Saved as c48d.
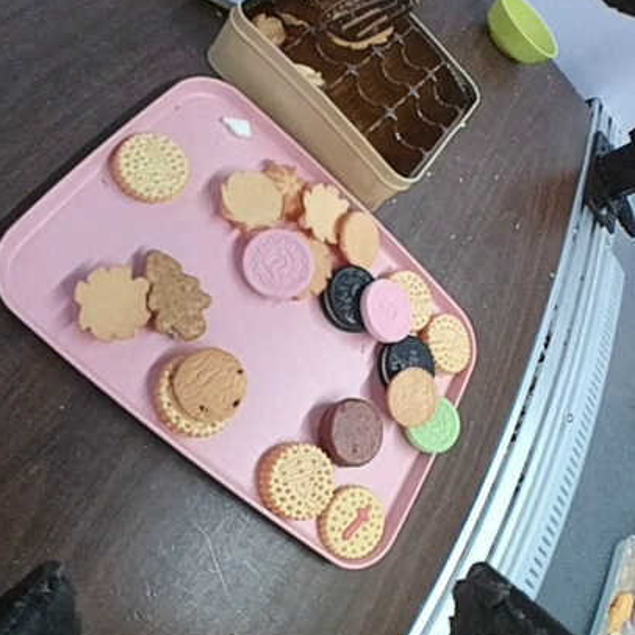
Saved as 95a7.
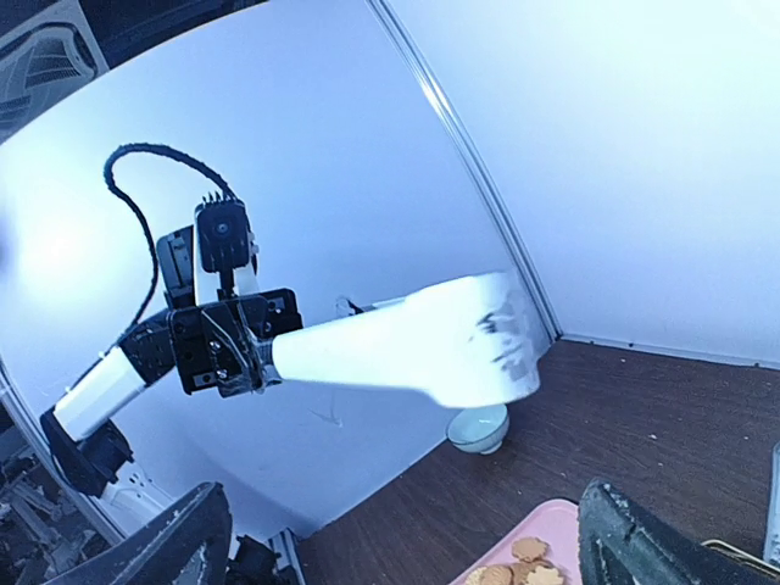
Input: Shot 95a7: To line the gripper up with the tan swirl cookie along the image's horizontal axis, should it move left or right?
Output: right
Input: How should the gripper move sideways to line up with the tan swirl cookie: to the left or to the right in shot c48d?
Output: left
